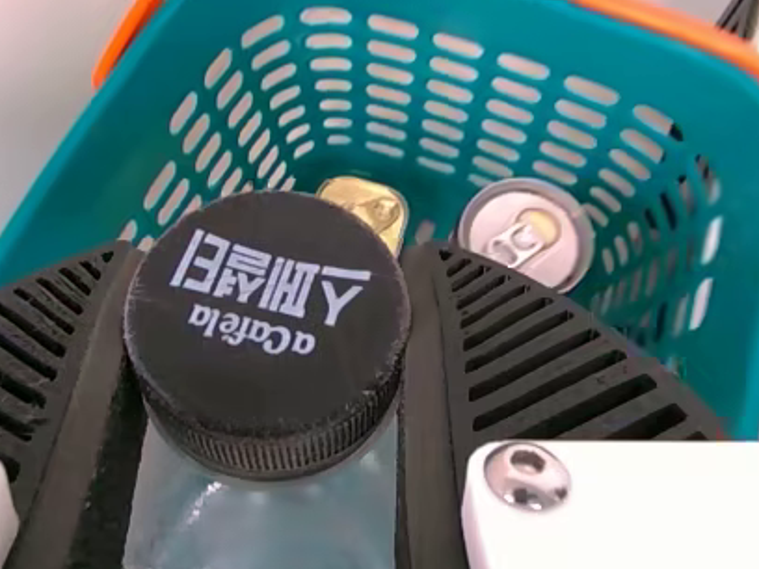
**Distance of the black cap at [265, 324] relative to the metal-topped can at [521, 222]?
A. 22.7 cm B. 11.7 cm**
A

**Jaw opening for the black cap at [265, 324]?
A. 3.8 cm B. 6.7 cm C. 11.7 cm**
A

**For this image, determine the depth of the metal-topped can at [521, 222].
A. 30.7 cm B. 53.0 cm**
A

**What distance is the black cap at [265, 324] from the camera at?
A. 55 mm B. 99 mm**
B

